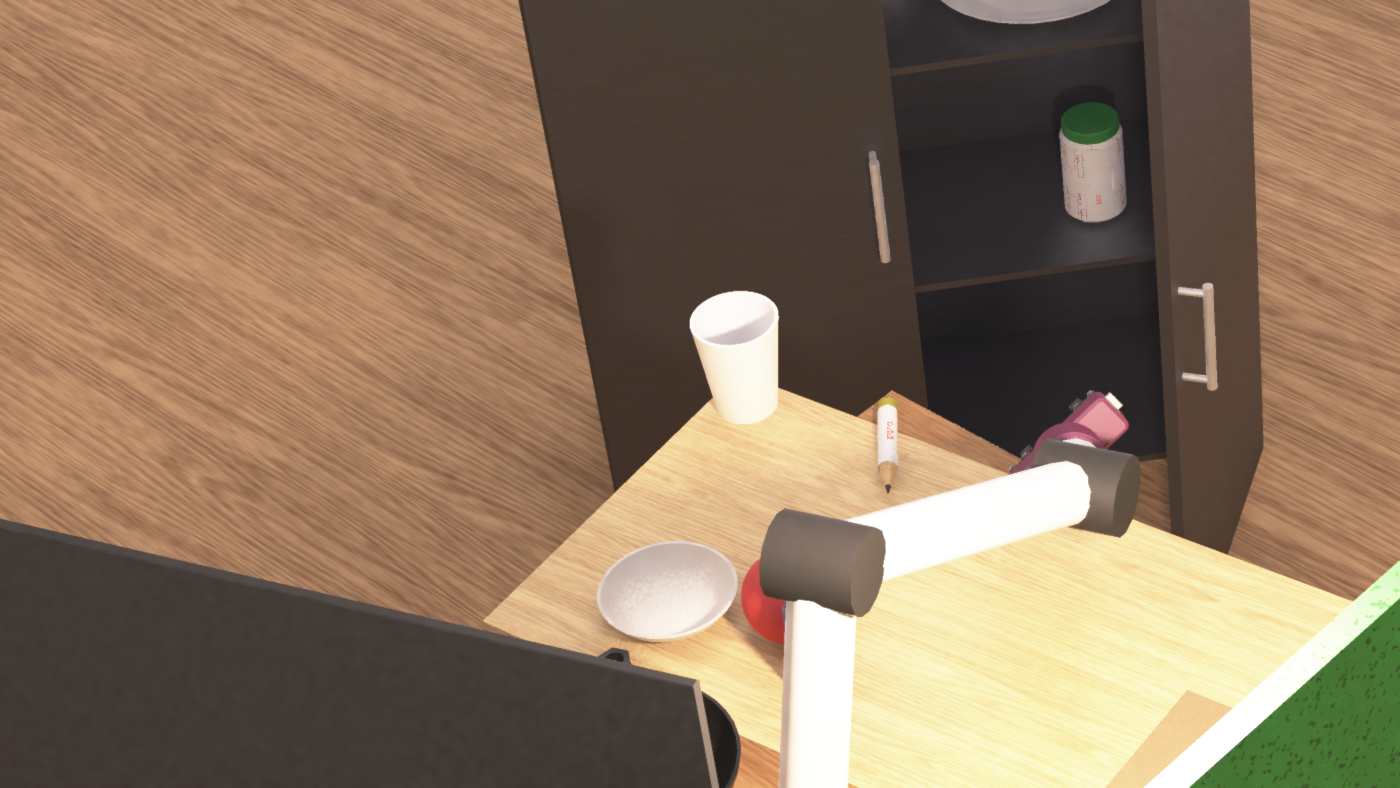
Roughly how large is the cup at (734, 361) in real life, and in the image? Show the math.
Actual span ~ 11.6 cm
Edge pixels: (734, 292), (734, 422)
Span in pixels = 422 - 292 = 130 px
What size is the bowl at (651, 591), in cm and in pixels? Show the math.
Actual span ~ 11.7 cm
Edge pixels: (597, 591), (736, 591)
Span in pixels = 736 - 597 = 139 px
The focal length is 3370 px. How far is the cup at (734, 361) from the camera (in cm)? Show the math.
Distance from the camera = focal length * actual span / span in pixels = 3370 * 11.6 / 130 = 300.7 cm
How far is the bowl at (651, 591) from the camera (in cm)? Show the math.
Distance from the camera = focal length * actual span / span in pixels = 3370 * 11.7 / 139 = 283.7 cm
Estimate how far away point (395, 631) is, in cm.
209.6
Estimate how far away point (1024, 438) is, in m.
4.028
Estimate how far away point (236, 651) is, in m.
2.183
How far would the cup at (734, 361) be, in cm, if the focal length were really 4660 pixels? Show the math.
Distance from the camera = focal length * actual span / span in pixels = 4660 * 11.6 / 130 = 415.8 cm
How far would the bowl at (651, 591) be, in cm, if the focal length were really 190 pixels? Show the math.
Distance from the camera = focal length * actual span / span in pixels = 190 * 11.7 / 139 = 16.0 cm
